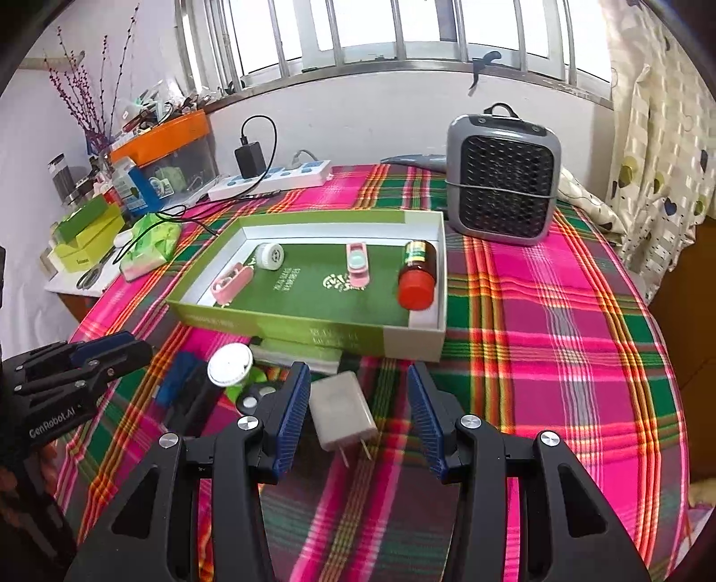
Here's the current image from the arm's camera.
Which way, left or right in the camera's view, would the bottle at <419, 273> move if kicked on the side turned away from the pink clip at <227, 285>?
left
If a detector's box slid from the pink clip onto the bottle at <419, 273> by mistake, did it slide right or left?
right
